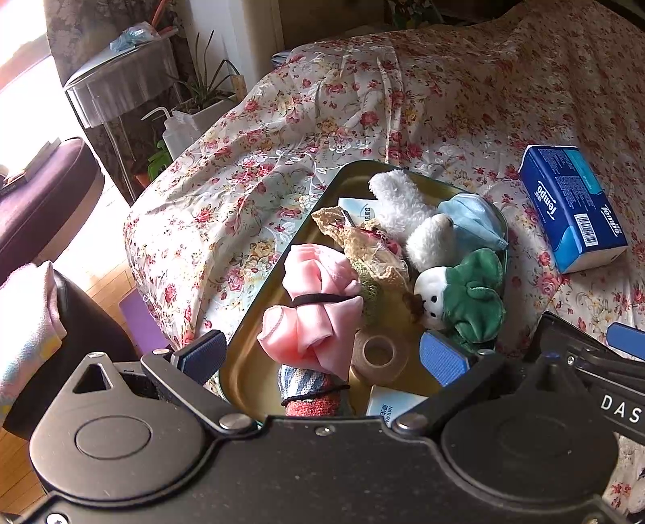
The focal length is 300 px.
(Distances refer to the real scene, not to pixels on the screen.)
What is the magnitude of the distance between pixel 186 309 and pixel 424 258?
9.26 inches

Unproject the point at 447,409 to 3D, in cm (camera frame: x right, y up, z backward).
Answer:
(3.0, -3.6, -6.3)

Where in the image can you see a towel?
[24, 322]

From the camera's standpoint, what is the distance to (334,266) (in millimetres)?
195

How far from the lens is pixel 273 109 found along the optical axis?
41.8cm

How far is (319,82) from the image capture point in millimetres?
386

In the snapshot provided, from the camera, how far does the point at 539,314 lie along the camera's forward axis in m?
0.263

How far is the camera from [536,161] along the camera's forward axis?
288 millimetres

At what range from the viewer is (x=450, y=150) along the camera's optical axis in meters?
0.377

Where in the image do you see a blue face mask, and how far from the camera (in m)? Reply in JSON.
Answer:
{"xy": [471, 222], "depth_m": 0.273}

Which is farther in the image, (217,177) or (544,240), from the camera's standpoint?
(217,177)

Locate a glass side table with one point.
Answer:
[120, 84]

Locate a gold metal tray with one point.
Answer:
[258,350]

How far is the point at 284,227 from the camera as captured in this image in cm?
33.3

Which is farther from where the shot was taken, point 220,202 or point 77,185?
point 77,185

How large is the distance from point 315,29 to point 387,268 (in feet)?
1.802

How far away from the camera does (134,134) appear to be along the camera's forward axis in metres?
0.812

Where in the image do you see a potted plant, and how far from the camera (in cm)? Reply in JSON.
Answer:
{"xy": [205, 96], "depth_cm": 57.6}

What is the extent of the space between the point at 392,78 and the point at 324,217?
0.258 m

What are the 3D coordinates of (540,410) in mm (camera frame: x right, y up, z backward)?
(53, -37, -54)

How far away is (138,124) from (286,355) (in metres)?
1.019

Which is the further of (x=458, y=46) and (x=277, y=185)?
(x=458, y=46)

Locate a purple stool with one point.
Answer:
(36, 189)
